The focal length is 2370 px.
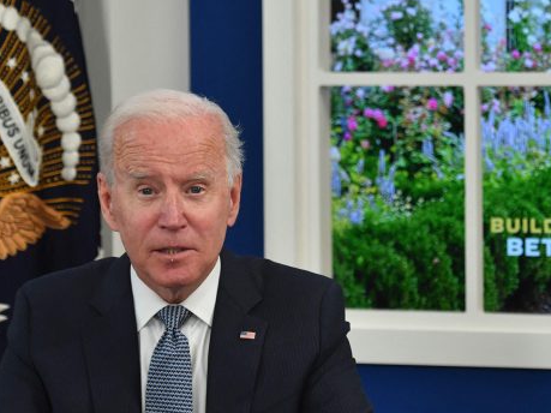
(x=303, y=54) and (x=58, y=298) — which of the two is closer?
(x=58, y=298)

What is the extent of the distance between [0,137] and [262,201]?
69 cm

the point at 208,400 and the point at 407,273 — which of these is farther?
the point at 407,273

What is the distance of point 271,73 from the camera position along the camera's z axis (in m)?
5.44

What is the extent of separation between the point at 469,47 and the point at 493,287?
58cm

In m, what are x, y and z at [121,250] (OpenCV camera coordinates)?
(-0.37, 0.10, 5.68)

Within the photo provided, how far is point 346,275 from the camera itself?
5765 millimetres

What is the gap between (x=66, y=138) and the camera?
531cm

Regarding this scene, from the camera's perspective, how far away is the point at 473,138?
17.9 ft

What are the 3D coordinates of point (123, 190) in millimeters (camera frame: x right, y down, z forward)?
(-231, -24, 3592)

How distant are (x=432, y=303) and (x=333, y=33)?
696 millimetres

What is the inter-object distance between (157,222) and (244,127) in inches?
80.7

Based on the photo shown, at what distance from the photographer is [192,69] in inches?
221

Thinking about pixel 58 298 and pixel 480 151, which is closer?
pixel 58 298

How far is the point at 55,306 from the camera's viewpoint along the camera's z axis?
149 inches

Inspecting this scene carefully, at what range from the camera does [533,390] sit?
5316 mm

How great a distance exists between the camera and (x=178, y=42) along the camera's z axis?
18.6 ft

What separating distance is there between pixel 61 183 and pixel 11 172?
0.41 ft

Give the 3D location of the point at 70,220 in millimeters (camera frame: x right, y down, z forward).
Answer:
(-461, 31, 5338)

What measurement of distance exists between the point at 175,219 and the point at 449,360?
1.95 meters

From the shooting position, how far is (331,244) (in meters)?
5.72
